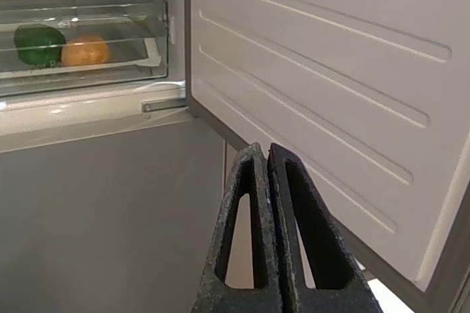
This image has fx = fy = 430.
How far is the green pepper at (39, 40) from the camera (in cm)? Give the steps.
True size ≈ 6.9 cm
Edges: (34, 65), (43, 24)
Size in the image = √((43 - 34)² + (65 - 24)²) = 42 px
Depth = focal length × true size / size in the image = 430 × 6.9 / 42 = 70.6 cm
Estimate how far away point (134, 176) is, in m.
0.77
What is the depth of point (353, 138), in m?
0.41
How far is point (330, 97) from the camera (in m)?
0.43
